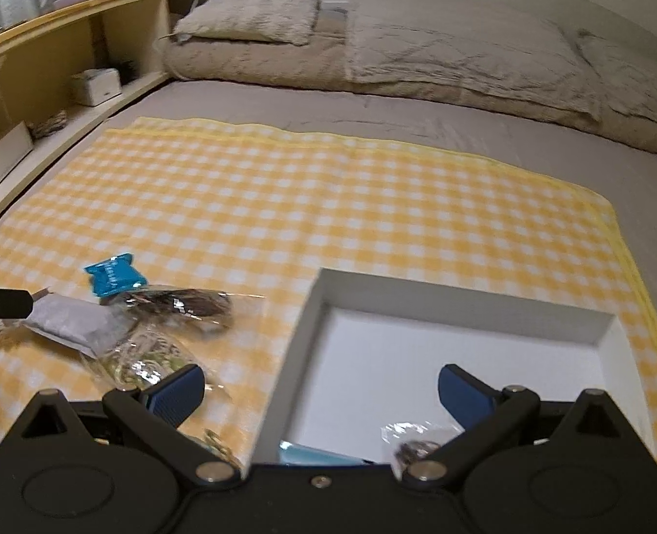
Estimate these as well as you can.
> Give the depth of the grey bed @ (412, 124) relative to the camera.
0.685 m
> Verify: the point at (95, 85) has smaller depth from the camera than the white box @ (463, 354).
no
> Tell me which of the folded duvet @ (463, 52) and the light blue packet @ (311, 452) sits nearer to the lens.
the light blue packet
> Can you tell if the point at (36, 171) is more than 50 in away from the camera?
no
